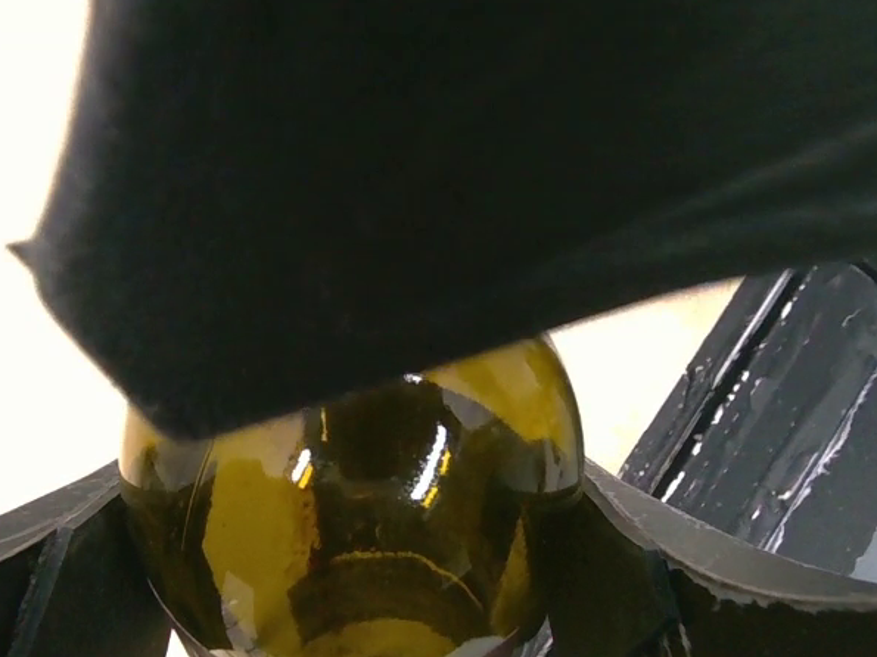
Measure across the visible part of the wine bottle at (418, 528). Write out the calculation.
Physical size ≈ 7.0 cm
Opposite edges: (148, 577), (574, 501)
Size in pixels = √((574 - 148)² + (577 - 501)²) = 433 px
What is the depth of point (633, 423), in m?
0.327
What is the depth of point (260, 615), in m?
0.089
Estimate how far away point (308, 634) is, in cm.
8.6
